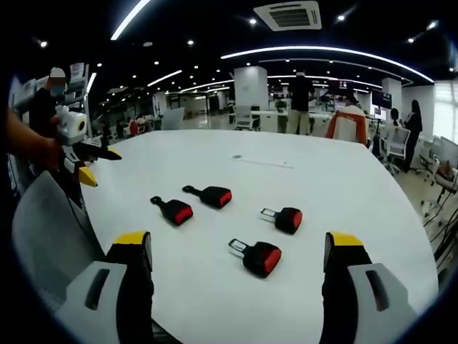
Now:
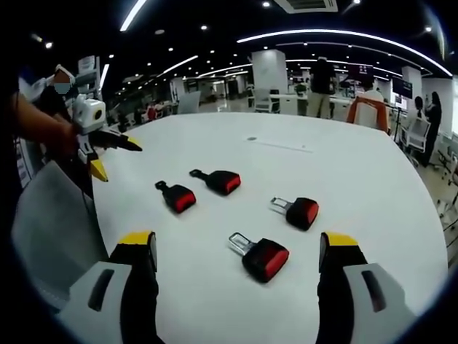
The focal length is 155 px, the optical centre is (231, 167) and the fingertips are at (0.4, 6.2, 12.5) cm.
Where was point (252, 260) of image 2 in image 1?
[252, 259]
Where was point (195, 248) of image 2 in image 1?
[198, 254]
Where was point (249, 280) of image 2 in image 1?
[250, 277]
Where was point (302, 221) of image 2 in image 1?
[289, 226]
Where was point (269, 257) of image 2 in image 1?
[266, 256]
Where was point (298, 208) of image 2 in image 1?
[285, 216]
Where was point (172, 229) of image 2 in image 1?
[172, 240]
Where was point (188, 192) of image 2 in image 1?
[185, 206]
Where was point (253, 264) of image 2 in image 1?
[254, 261]
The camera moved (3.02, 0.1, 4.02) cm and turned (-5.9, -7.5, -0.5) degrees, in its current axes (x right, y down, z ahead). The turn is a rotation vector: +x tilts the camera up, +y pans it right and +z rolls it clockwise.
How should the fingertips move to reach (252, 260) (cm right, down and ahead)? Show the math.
Same point in image 1: (252, 259)
Lens distortion: large, but it mostly cancels out here
Without the rotation = (252, 259) rotated by (5.9, 7.5, 0.5) degrees = (271, 241)
Shift in x = 271 - 252 = 19 px
Pixels from centre = 271 - 231 = 40 px
Depth = (focal length * move right - pixels from centre * move ahead) / shift = (155 * 3.02 - 40 * 4.02) / 19 = (468.1 - 160.8) / 19 = 307.3 / 19 = 16.2 cm
Right of the camera: about 2.6 cm
Down from the camera: about 11.4 cm
From the fingertips = (right, down, depth) - fingertips = (2.6, 11.4, 16.2) - (0.4, 6.2, 12.5) = (2.2, 5.2, 3.7) cm
Would closing now pinch that exact spot? no
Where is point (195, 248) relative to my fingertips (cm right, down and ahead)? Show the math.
Same point in image 1: (198, 254)
Lens distortion: large, but it mostly cancels out here
Without the rotation = (198, 254) rotated by (5.9, 7.5, 0.5) degrees = (219, 233)
Shift in x = 219 - 195 = 24 px
Pixels from centre = 219 - 231 = -12 px
Depth = (focal length * move right - pixels from centre * move ahead) / shift = (155 * 3.02 - (-12) * 4.02) / 24 = (468.1 - (-48.24)) / 24 = 516.34 / 24 = 21.5 cm
Right of the camera: about -5.7 cm
Down from the camera: about 12.7 cm
From the fingertips = (right, down, depth) - fingertips = (-5.7, 12.7, 21.5) - (0.4, 6.2, 12.5) = (-6.1, 6.5, 9.0) cm
Would closing now pinch that exact spot? no
